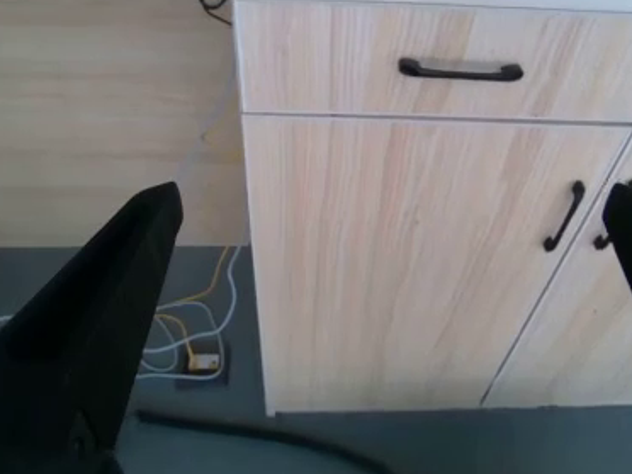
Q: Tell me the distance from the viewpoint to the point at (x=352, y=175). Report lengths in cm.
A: 67.2
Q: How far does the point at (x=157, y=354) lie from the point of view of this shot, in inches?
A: 51.0
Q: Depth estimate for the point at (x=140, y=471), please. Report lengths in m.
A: 1.155
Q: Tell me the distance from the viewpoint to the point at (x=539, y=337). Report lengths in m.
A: 0.966
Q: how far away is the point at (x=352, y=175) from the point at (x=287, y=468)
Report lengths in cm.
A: 72.1
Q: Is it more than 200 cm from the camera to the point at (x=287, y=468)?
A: No.
